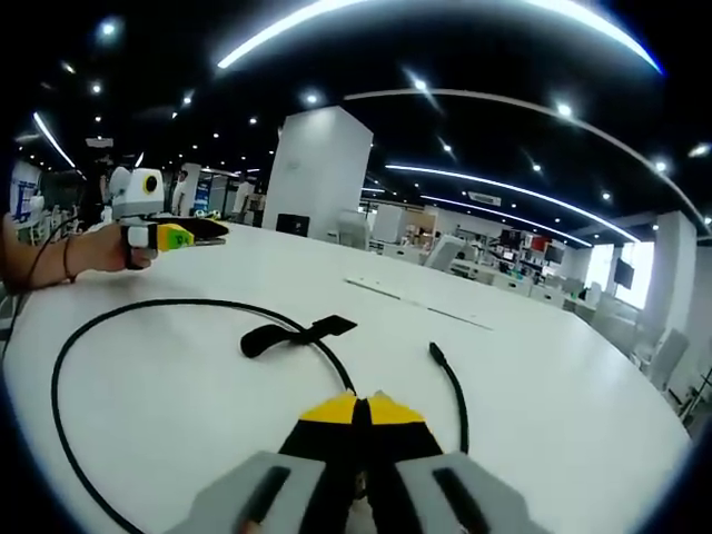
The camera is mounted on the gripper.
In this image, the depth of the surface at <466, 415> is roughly 13 centimetres.
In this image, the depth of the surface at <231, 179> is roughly 501 centimetres.
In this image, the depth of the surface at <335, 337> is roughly 23 centimetres.
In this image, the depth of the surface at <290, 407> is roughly 12 centimetres.
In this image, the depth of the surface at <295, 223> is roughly 273 centimetres.
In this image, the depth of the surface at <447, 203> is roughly 529 centimetres.
